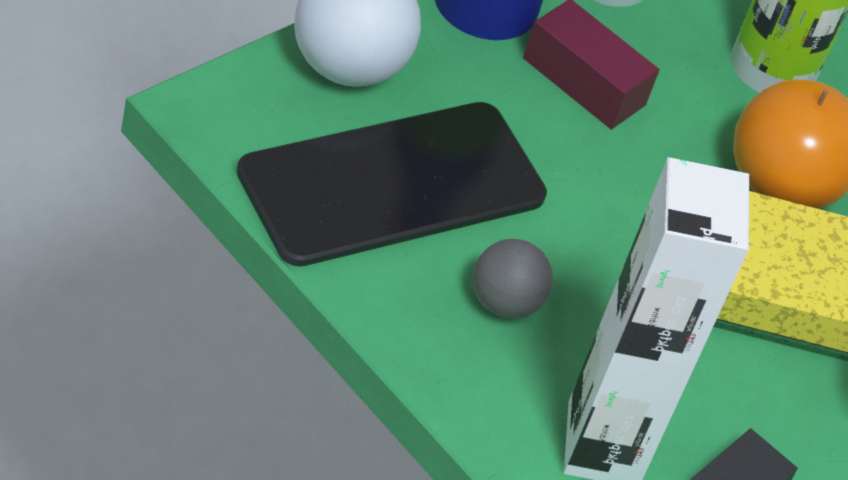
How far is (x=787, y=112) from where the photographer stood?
1315mm

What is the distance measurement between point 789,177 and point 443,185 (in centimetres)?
17.9

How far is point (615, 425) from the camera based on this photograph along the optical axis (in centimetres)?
118.2

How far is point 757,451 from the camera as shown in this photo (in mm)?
1225

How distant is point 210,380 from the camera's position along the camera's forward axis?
7.047 ft

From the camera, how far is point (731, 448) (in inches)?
48.17

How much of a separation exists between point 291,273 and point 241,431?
2.872 feet

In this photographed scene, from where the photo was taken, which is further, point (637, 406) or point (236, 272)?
point (236, 272)

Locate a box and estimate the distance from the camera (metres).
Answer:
(657,319), 1.121 metres

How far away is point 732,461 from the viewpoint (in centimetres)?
121.9

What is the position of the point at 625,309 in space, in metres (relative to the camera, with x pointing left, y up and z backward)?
(-0.090, -0.031, -1.136)

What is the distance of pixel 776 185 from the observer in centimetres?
132.1

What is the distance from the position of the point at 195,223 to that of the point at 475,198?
976 mm

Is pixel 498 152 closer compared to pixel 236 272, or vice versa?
pixel 498 152

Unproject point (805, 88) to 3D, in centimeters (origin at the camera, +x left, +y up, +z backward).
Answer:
(-19.9, 7.9, -132.6)

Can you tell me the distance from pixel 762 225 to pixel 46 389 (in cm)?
95.3

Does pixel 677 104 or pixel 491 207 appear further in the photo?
pixel 677 104

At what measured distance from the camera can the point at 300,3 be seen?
132.3 cm

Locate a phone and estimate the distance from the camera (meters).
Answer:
(389, 183), 1.301 meters
